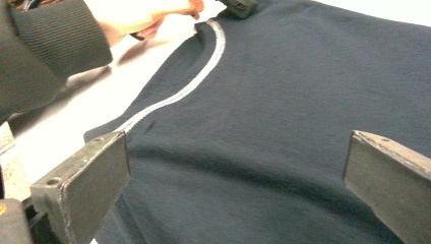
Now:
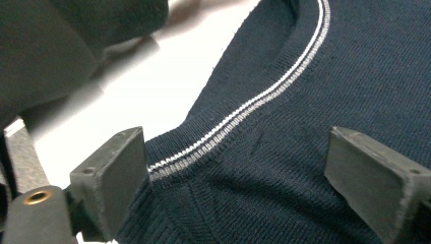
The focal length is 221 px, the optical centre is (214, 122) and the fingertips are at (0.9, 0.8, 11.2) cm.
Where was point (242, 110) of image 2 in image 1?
[147, 110]
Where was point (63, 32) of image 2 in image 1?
[38, 66]
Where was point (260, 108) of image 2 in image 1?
[159, 109]
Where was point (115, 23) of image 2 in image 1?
[73, 61]
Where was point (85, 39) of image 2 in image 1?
[53, 71]
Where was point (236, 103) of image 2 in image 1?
[147, 106]
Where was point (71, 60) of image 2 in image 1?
[43, 84]
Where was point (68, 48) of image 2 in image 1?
[41, 76]
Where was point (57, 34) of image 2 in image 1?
[33, 68]
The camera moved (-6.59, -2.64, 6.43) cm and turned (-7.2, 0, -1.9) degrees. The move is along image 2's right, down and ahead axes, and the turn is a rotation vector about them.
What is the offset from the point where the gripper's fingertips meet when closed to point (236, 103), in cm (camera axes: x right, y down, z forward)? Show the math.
Same point in image 1: (147, 106)
Lens distortion: small
With the camera's turn undone = (147, 106) rotated by (7.2, 0, 1.9) degrees = (147, 75)
Parallax in x = 147 - 236 = -89 px
Pixels from centre = 147 - 214 = -67 px
Depth = (focal length × move right - pixels from centre × move ahead) / parallax = (221 × (-6.59) - (-67) × 6.43) / (-89) = (-1456.39 - (-430.81)) / (-89) = -1025.58 / (-89) = 11.5 cm
Right of the camera = (x - centre x) × depth / focal length = (236 - 214) × 11.5 / 221 = 1.1 cm
Down from the camera = (y - centre y) × depth / focal length = (103 - 122) × 11.5 / 221 = -1.0 cm
From the fingertips = (right, down, depth) - fingertips = (1.1, -1.0, 11.5) - (0.9, 0.8, 11.2) = (0.2, -1.8, 0.3) cm
Between the fingers? maybe
